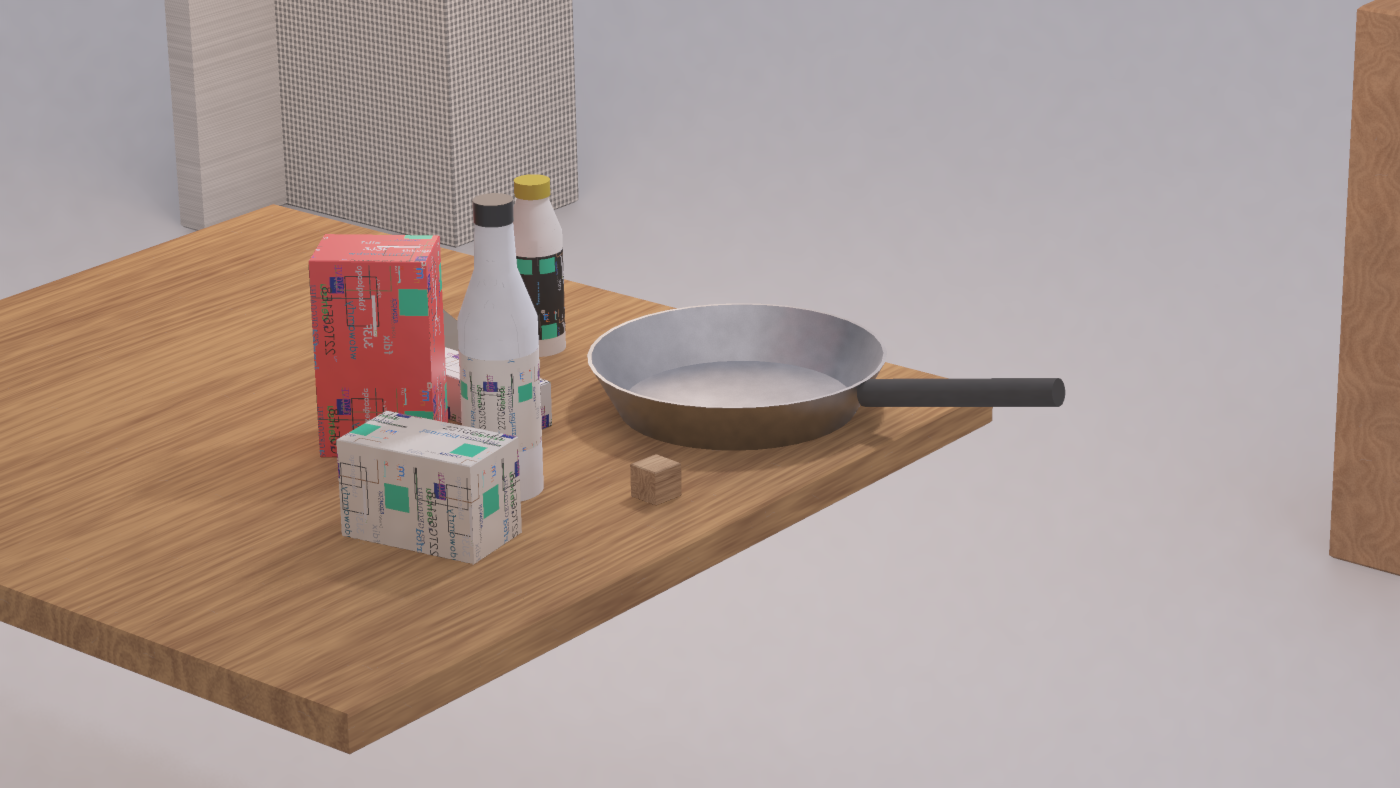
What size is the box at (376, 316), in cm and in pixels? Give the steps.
Real size ≈ 13.8 cm
Opposite edges: (373, 235), (381, 413)
Size in the image = sqrt((381 - 373)^2 + (413 - 235)^2) = 178 px
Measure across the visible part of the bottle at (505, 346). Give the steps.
Real size ≈ 5.9 cm
Opposite edges: (458, 348), (538, 345)
Size in the image = sqrt((538 - 458)^2 + (348 - 345)^2) = 80 px
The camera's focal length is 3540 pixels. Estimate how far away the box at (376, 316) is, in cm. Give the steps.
Depth = focal length * real size / size in the image = 3540 * 13.8 / 178 = 274.4 cm
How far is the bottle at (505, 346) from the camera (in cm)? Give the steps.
Depth = focal length * real size / size in the image = 3540 * 5.9 / 80 = 261.1 cm
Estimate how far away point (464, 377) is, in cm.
264.5
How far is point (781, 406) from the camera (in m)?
2.725
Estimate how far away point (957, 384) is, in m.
2.722
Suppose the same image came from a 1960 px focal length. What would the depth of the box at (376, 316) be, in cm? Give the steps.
Depth = focal length * real size / size in the image = 1960 * 13.8 / 178 = 152.0 cm
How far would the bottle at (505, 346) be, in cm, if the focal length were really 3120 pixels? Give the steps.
Depth = focal length * real size / size in the image = 3120 * 5.9 / 80 = 230.1 cm
